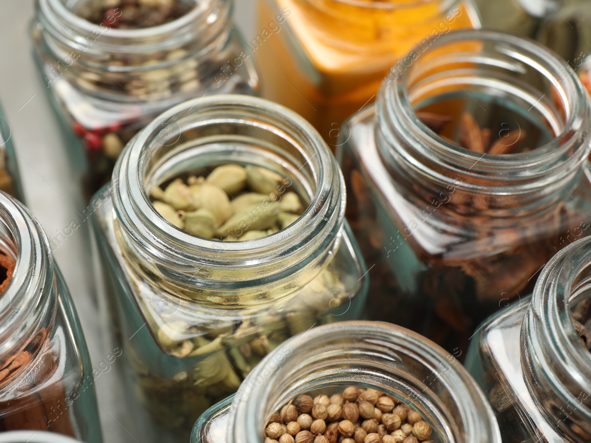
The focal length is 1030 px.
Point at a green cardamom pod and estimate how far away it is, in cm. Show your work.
Location: (251, 220)
Edge pixels: (216, 233), (279, 208)
Span in the image = √((279 - 216)² + (233 - 208)²) = 68 px
Physical span ≈ 1.3 cm
Depth = focal length · physical span / span in the image = 1030 · 1.3 / 68 = 19.7 cm
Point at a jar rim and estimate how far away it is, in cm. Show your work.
Location: (232, 251)
Edge pixels: (112, 190), (344, 197)
Span in the image = √((344 - 112)² + (197 - 190)²) = 232 px
Physical span ≈ 4.2 cm
Depth = focal length · physical span / span in the image = 1030 · 4.2 / 232 = 18.6 cm
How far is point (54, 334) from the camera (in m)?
0.186
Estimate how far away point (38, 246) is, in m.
0.178
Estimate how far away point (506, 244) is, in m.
0.202
